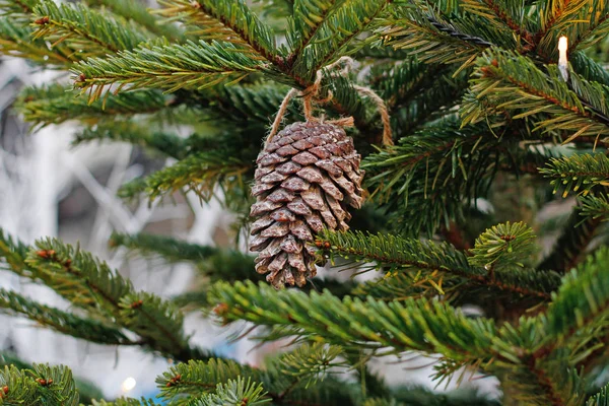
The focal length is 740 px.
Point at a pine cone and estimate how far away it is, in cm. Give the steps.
Position in the image: (300, 197)
Edge pixels: (272, 282), (327, 124)
Apparent span = sqrt((327 - 272)**2 + (282 - 124)**2) = 167 px
Real span ~ 11.1 cm
Depth = focal length * real span / apparent span = 740 * 11.1 / 167 = 49.2 cm
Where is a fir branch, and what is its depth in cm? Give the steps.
Position in the image: (357, 321)
Edge pixels: (209, 298), (508, 349)
Apparent span = sqrt((508 - 209)**2 + (349 - 298)**2) = 303 px
Real span ~ 15.1 cm
Depth = focal length * real span / apparent span = 740 * 15.1 / 303 = 36.9 cm
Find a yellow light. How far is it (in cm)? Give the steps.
Position in the image: (563, 58)
Edge pixels: (561, 37), (564, 80)
Apparent span = sqrt((564 - 561)**2 + (80 - 37)**2) = 43 px
Real span ~ 2.6 cm
Depth = focal length * real span / apparent span = 740 * 2.6 / 43 = 44.7 cm
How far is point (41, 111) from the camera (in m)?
0.628
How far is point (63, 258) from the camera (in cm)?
57.7
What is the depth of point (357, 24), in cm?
42.4
